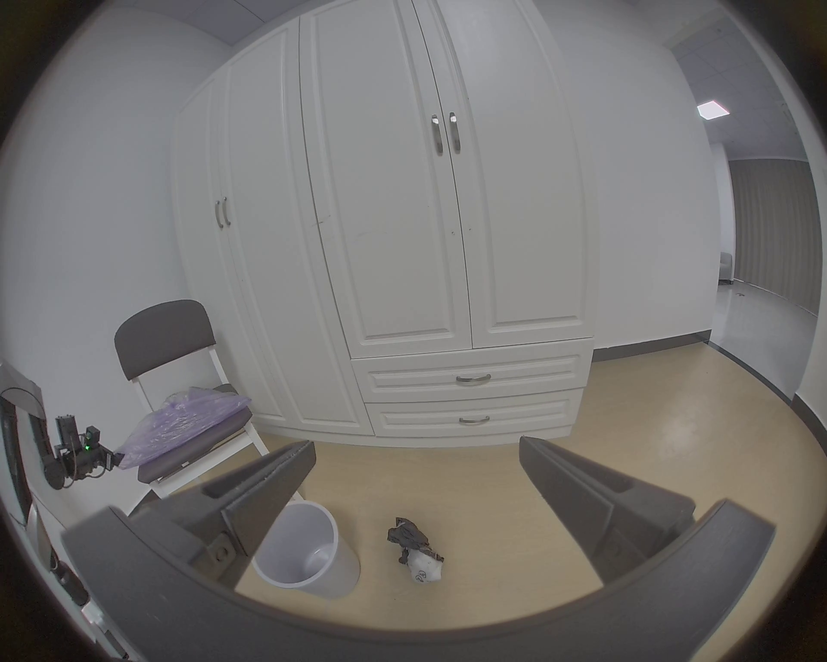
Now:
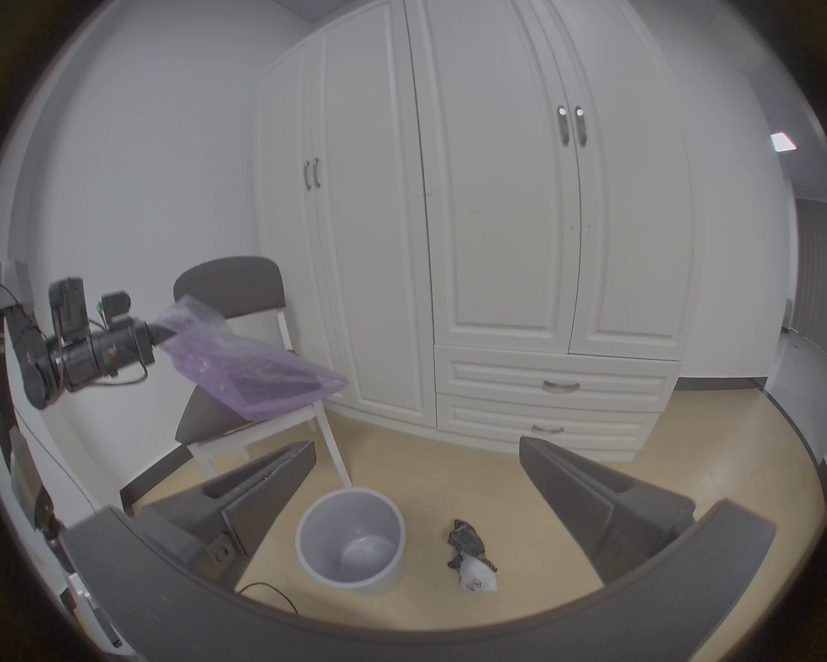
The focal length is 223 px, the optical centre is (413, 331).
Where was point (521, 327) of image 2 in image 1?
[423, 332]
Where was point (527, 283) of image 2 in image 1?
[420, 291]
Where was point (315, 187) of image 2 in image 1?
[226, 225]
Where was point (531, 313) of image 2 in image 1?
[429, 318]
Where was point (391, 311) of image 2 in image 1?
[308, 334]
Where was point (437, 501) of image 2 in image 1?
[383, 503]
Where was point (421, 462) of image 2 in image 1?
[365, 469]
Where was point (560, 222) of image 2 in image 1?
[441, 230]
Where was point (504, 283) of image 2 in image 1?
[399, 294]
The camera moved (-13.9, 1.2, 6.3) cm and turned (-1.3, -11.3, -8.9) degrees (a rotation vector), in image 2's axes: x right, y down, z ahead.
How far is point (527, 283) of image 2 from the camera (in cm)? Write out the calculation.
In image 1: (420, 291)
Lens distortion: too large to triangulate
Depth ≈ 53.5 cm
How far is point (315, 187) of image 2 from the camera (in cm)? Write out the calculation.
In image 1: (226, 225)
Lens distortion: too large to triangulate
Depth ≈ 65.6 cm
